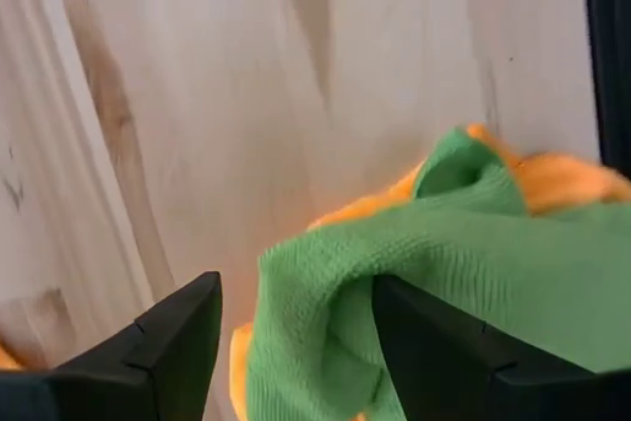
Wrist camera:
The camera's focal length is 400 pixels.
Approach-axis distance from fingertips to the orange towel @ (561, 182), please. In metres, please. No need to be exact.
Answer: roughly 0.07 m
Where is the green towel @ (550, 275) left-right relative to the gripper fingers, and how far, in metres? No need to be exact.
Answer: 0.08 m right
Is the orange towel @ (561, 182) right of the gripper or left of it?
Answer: right
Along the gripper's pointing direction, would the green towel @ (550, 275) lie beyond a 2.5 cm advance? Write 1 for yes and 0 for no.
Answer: 0
